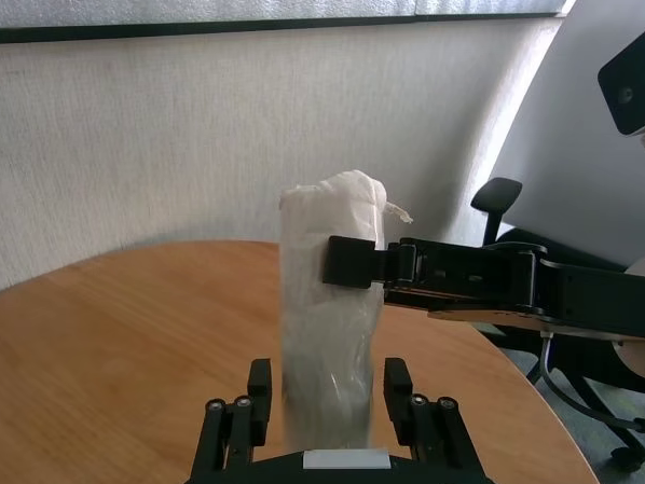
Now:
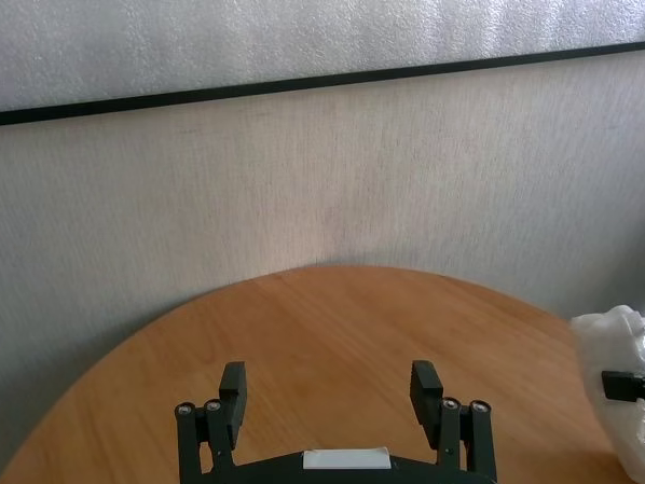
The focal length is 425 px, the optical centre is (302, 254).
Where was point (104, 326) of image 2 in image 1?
out of view
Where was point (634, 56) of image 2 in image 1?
[394, 30]
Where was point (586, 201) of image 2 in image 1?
[376, 161]
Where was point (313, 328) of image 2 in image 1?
[122, 316]
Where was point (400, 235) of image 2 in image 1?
[211, 207]
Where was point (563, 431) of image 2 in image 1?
[373, 362]
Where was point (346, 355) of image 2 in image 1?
[163, 337]
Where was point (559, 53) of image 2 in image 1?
[334, 20]
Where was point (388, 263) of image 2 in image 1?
[204, 238]
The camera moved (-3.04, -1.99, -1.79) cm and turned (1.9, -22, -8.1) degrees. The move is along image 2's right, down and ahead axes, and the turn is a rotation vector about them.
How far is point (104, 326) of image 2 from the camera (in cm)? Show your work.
Same point in image 1: out of view, so can't triangulate
Estimated depth ≈ 52.2 cm
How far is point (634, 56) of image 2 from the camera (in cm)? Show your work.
Same point in image 1: (394, 30)
Lens distortion: small
Without the rotation = (394, 30) rotated by (-1.9, 22, 8.1) degrees = (625, 36)
Parallax in y = 36 - 56 = -20 px
Pixels from centre = 36 - 254 = -218 px
Depth = (focal length * move down - pixels from centre * move ahead) / parallax = (425 * (-1.99) - (-218) * (-1.79)) / (-20) = (-845.75 - 390.22) / (-20) = -1235.97 / (-20) = 61.8 cm
